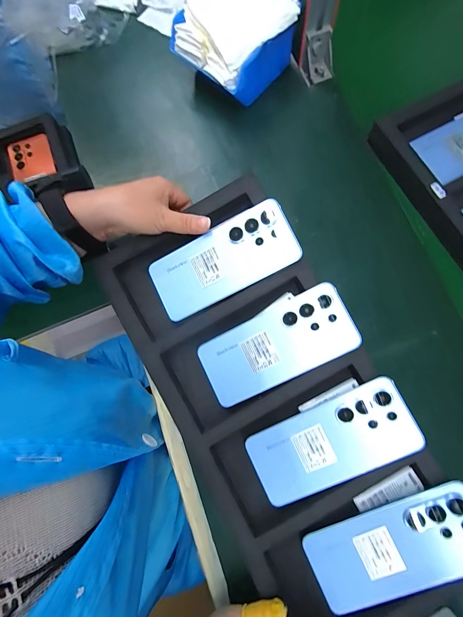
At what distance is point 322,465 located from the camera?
263mm

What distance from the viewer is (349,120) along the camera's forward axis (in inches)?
15.95

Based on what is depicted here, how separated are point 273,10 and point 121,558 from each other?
1.853 feet

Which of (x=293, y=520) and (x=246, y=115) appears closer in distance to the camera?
(x=293, y=520)

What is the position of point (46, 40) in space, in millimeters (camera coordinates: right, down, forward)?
(-288, -416, 485)

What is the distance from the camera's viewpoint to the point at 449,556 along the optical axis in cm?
22.3

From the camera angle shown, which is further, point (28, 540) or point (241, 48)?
point (241, 48)

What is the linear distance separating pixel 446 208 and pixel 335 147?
167 millimetres

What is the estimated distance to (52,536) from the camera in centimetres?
15.0

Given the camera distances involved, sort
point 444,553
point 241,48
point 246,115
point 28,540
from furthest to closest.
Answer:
point 246,115 > point 241,48 > point 444,553 > point 28,540

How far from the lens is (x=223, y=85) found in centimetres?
37.9

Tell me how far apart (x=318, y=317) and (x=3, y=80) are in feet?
3.229

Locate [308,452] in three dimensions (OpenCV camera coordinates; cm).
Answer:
(8.3, 15.6, 26.9)

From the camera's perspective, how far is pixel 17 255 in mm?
277

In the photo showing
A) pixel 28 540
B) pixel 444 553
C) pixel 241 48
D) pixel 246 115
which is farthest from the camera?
pixel 246 115

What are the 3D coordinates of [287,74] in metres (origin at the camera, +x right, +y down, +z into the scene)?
(0.086, -0.339, 0.430)

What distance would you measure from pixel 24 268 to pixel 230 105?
1.168 ft

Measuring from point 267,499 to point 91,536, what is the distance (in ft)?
0.580

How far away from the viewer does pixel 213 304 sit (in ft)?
1.034

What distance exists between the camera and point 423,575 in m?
0.227

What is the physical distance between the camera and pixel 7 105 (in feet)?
2.718

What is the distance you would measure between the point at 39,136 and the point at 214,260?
1.673 feet

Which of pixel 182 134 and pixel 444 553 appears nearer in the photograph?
pixel 444 553
